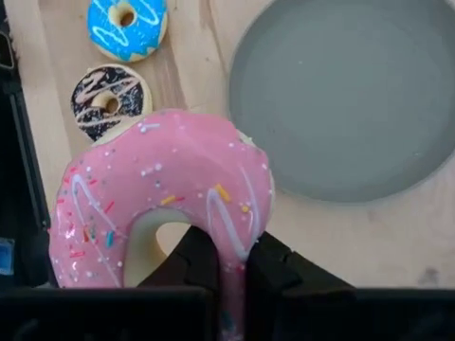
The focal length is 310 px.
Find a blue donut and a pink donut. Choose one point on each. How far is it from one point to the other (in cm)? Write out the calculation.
Blue donut: pixel (130, 42), depth ≈ 29.4 cm
Pink donut: pixel (178, 170), depth ≈ 8.3 cm
Gap across the image ≈ 13.6 cm
Depth gap = 29.4 - 8.3 = 21.1 cm
Straight-line distance = sqrt(gap across the image^2 + depth gap^2) = sqrt(13.6^2 + 21.1^2) = 25.1 cm
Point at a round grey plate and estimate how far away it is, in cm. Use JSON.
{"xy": [355, 80], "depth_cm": 26.8}
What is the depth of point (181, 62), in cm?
31.0
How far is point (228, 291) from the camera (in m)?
0.079
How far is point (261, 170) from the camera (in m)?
0.084
